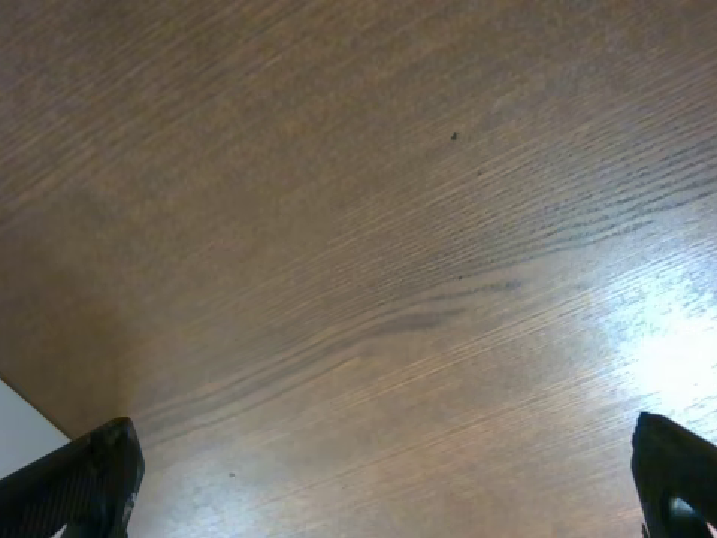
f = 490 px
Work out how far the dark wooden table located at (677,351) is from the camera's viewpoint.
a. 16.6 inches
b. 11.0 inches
b
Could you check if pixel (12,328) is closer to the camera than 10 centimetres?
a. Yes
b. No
b
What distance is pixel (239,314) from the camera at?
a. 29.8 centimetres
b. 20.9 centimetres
a
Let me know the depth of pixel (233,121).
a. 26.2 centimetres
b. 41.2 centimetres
a
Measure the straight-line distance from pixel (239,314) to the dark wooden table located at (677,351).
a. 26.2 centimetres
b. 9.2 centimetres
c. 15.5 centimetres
a
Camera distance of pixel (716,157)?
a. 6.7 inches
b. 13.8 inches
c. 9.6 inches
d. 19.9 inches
c
